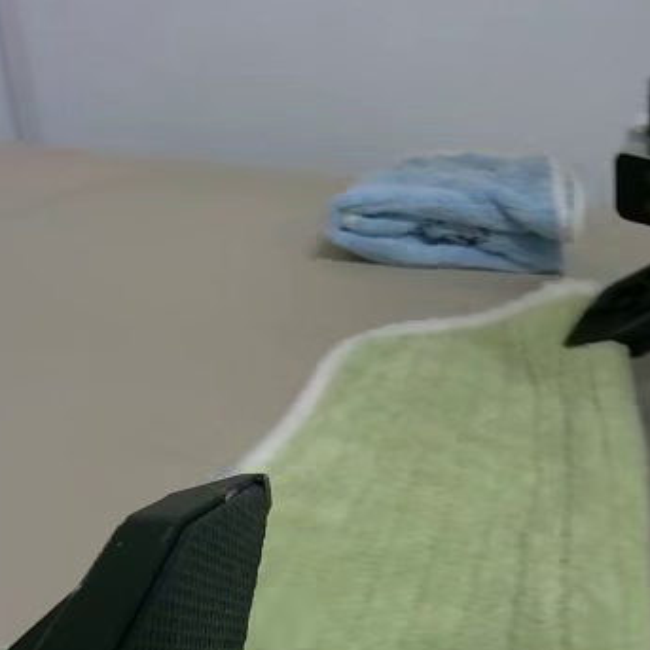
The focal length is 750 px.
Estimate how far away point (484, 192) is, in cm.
45.9
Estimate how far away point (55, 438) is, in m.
0.258
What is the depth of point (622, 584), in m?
0.214
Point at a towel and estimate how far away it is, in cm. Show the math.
Pixel: (489, 213)
Endpoints: (331, 208), (583, 215)
Size in the image = √((583 - 331)² + (215 - 208)²) = 252 px
Physical size ≈ 15.8 cm
Distance = focal length × physical size / size in the image = 750 × 15.8 / 252 = 47.0 cm
